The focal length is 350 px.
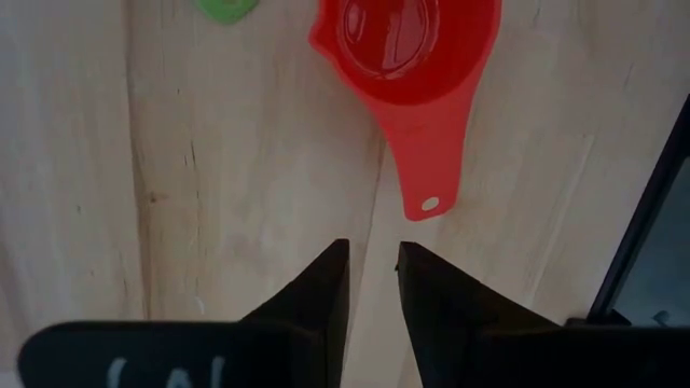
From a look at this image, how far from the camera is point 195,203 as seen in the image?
0.20m

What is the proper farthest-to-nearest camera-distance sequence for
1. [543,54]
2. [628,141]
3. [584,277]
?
[584,277] > [628,141] > [543,54]

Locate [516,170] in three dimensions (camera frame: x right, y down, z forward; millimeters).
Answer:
(111, -18, 228)

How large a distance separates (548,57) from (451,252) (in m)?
0.14

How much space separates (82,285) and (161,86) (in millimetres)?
130

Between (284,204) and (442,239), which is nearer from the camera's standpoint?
(284,204)

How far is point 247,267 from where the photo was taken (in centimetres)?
22.1

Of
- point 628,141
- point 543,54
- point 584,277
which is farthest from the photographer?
point 584,277

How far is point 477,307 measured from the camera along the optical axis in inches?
2.54

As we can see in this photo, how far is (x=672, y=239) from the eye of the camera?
0.874ft

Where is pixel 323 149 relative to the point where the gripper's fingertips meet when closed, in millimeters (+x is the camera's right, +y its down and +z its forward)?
(-24, -47, 93)

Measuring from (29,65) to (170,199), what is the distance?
88 mm

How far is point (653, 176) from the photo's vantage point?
0.25 meters

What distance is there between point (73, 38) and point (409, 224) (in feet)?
0.67

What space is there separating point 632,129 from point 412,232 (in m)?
0.16

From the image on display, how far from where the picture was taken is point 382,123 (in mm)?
155

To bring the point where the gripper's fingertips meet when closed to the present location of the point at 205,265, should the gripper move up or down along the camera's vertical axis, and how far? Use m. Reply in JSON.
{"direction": "down", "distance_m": 0.023}

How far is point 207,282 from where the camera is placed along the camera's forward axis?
8.67 inches

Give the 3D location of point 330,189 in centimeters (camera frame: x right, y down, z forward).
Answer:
(-1.0, -0.5, 21.2)

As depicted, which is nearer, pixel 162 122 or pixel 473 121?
pixel 162 122

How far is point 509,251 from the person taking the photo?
25.0 centimetres

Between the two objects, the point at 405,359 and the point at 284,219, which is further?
the point at 405,359

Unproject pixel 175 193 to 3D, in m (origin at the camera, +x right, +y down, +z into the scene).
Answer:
(-0.097, -0.003, 0.197)

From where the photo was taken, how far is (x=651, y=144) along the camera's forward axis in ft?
0.78

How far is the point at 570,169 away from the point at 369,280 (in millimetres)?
156

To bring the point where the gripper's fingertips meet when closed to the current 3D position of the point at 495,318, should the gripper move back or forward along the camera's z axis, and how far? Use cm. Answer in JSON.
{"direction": "back", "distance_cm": 4.9}

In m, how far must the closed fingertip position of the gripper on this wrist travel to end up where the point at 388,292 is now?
0.15
